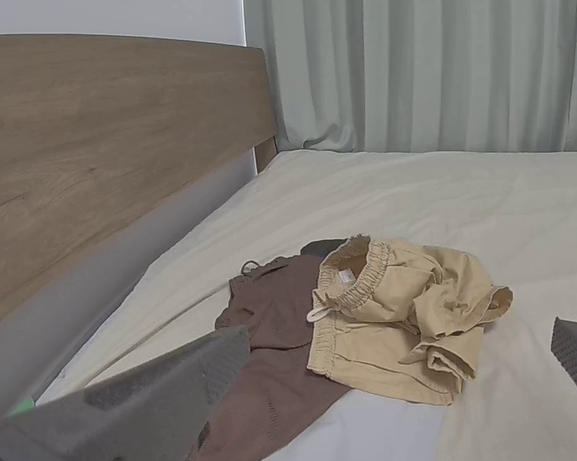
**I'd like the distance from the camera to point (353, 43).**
123.8 cm

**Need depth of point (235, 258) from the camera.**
72.2 cm

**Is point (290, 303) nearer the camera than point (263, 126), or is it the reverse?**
point (290, 303)

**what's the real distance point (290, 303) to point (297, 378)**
13.2 cm

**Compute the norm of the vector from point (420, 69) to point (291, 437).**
134.4 cm

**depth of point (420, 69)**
117.9 cm

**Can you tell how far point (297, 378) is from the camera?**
40.1 cm

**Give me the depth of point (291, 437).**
33.0 cm

